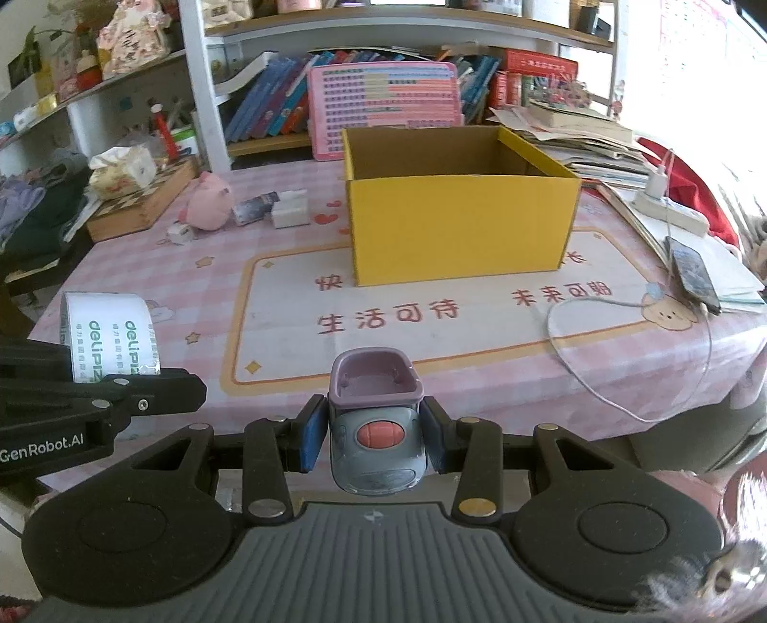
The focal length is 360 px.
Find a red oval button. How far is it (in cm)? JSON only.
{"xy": [377, 431], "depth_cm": 11.9}
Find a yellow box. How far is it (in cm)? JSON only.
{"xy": [460, 231], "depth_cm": 33.3}
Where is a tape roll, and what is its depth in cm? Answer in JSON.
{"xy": [108, 338], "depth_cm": 12.6}
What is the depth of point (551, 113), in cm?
55.1
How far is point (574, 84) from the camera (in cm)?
64.4
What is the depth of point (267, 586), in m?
0.036
